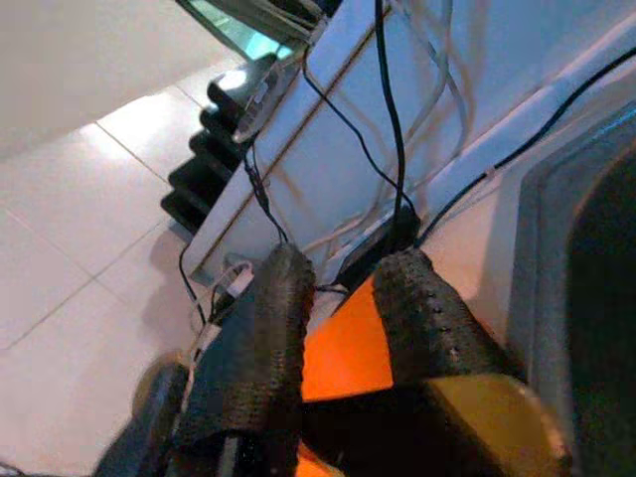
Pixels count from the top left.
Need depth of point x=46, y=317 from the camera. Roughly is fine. Looks like 0.67 m.
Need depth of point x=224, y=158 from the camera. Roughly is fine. Looks like 0.68 m.
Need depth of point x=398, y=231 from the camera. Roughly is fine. Looks like 0.48 m.
